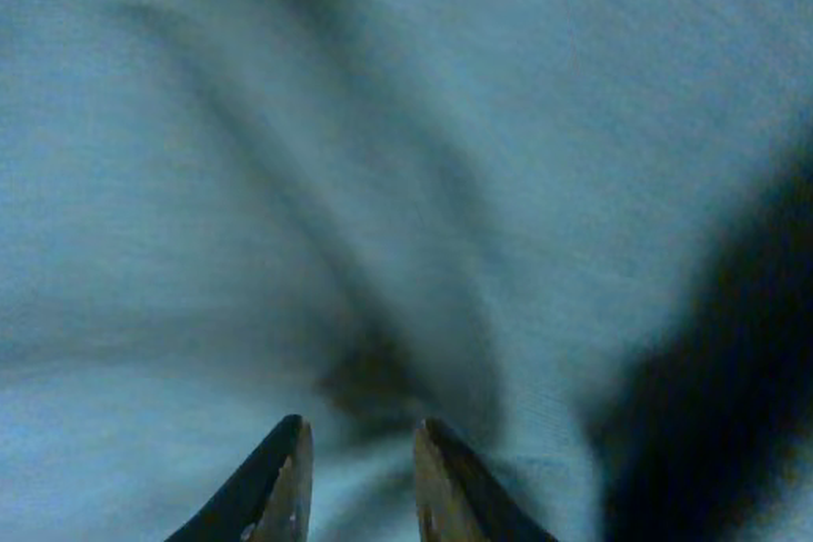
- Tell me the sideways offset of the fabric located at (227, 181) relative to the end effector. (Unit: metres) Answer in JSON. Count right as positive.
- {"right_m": -0.025}
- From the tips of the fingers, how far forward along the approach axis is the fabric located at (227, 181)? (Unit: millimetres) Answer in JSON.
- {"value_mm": 21}
